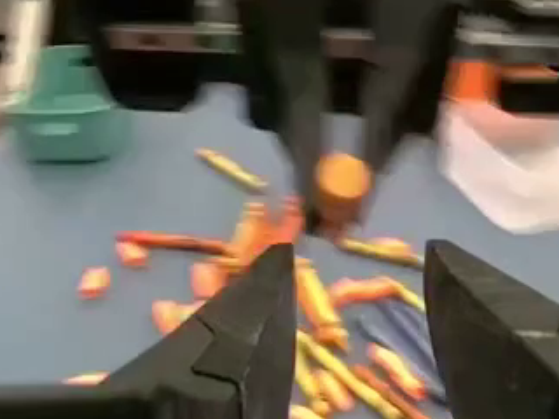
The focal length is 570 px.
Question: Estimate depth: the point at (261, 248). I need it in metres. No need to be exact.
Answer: 0.45m

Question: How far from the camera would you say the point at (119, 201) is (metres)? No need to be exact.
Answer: 0.50m

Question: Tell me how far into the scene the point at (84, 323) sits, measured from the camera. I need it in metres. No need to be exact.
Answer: 0.39m

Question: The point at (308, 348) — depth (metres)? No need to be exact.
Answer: 0.37m

